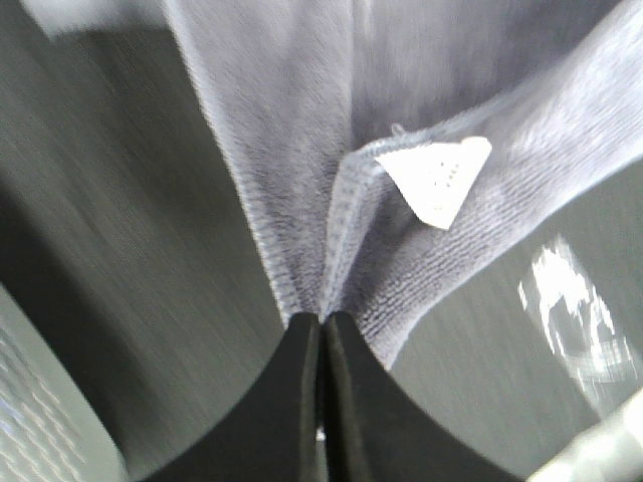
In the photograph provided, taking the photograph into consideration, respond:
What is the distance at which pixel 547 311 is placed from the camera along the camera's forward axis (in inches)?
12.95

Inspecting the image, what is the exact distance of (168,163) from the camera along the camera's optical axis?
0.911 feet

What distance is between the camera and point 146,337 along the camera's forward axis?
0.289 m

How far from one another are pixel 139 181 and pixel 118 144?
0.074 ft

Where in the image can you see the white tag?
(436, 179)

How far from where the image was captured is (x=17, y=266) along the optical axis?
27.2 cm

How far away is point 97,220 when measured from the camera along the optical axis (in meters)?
0.276

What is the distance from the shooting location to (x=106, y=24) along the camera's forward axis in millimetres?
264

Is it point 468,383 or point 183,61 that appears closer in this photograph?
point 183,61

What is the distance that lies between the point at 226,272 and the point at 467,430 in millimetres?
192

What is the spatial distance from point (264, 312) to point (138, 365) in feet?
0.257

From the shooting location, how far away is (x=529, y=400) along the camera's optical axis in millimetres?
336

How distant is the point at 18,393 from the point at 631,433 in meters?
0.391

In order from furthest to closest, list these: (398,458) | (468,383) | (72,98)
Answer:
(468,383)
(72,98)
(398,458)

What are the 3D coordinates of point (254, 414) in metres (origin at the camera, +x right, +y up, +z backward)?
(-0.010, -0.029, -0.075)

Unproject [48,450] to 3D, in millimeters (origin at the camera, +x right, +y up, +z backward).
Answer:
(-140, -120, -259)

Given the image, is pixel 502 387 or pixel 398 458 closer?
pixel 398 458

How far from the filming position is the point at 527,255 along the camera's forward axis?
32.1 cm
